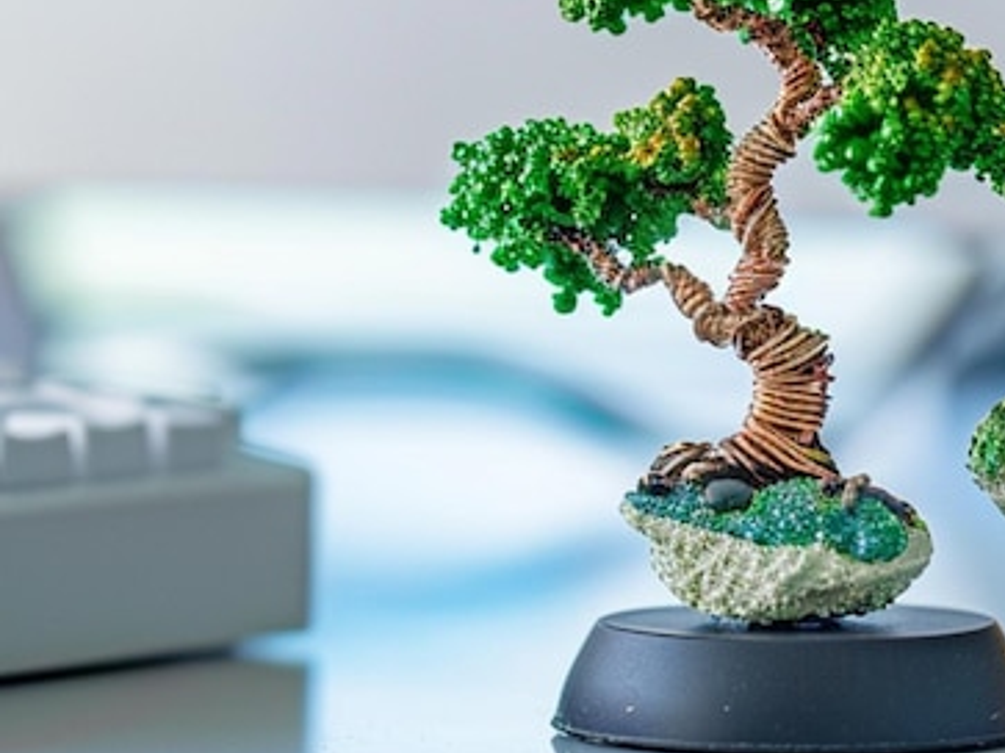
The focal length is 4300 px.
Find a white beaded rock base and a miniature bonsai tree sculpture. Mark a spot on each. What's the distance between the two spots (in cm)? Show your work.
White beaded rock base: at (771, 568), depth ≈ 44.7 cm
Miniature bonsai tree sculpture: at (693, 167), depth ≈ 44.9 cm
Difference in the image plane ≈ 4.2 cm
Depth difference = 44.9 − 44.7 = 0.2 cm
Distance = √(difference in the image plane² + depth difference²) = √(4.2² + 0.2²) = 4.2 cm
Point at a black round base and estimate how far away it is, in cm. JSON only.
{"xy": [798, 685], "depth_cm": 44.3}
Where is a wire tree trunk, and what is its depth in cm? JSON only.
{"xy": [757, 278], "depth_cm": 45.1}
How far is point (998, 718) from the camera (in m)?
0.45
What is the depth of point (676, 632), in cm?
44.7
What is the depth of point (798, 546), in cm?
44.6
